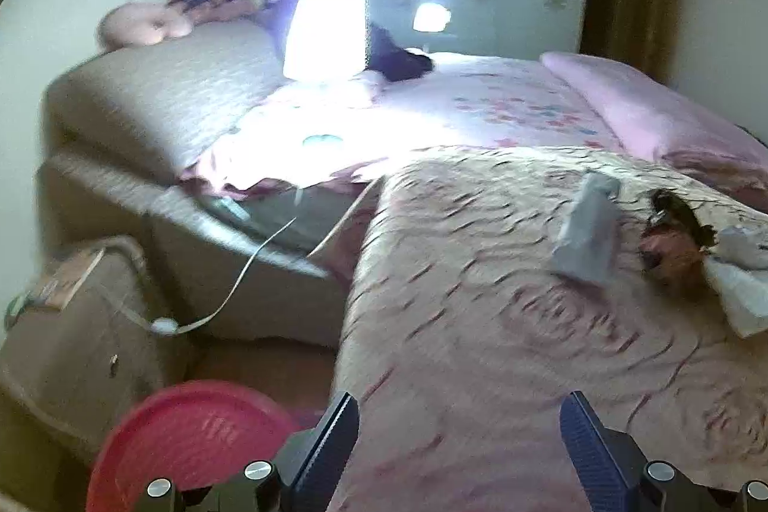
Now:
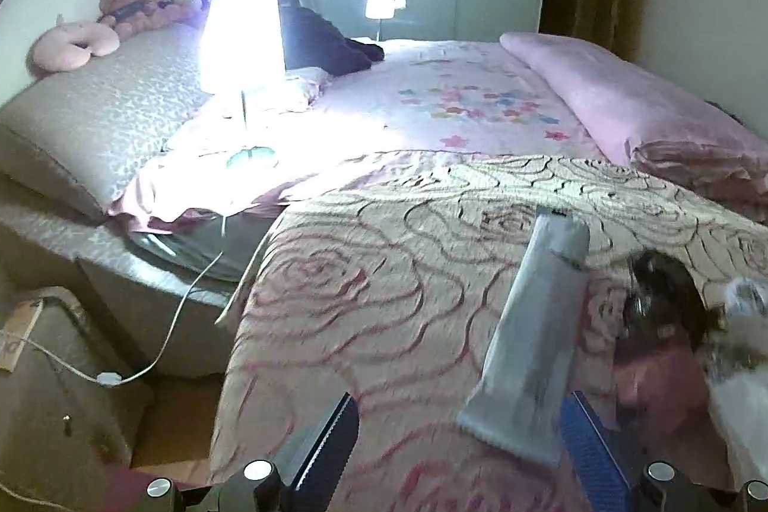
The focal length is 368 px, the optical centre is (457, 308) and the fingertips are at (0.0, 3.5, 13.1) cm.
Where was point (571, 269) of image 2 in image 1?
[609, 200]
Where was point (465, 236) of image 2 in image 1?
[536, 182]
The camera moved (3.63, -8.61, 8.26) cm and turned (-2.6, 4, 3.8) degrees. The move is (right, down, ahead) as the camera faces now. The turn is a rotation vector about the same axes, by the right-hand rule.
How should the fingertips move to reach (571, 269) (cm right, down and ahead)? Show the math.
Same point in image 1: (609, 200)
Lens distortion: too large to triangulate
Estimated depth ≈ 19.1 cm
Right of the camera ≈ 6.2 cm
Down from the camera ≈ -2.1 cm
Offset = (right, down, depth) - fingertips = (6.2, -2.1, 19.1) - (0.0, 3.5, 13.1) = (6.2, -5.6, 6.0) cm
Between the fingers? no
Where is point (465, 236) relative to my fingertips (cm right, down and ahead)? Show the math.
Same point in image 1: (536, 182)
Lens distortion: too large to triangulate
Estimated depth ≈ 23.3 cm
Right of the camera = (x - centre x) * depth / focal length = (465 - 457) * 23.3 / 368 = 0.5 cm
Down from the camera = (y - centre y) * depth / focal length = (236 - 308) * 23.3 / 368 = -4.6 cm
Offset = (right, down, depth) - fingertips = (0.5, -4.6, 23.3) - (0.0, 3.5, 13.1) = (0.5, -8.1, 10.2) cm
Between the fingers? no
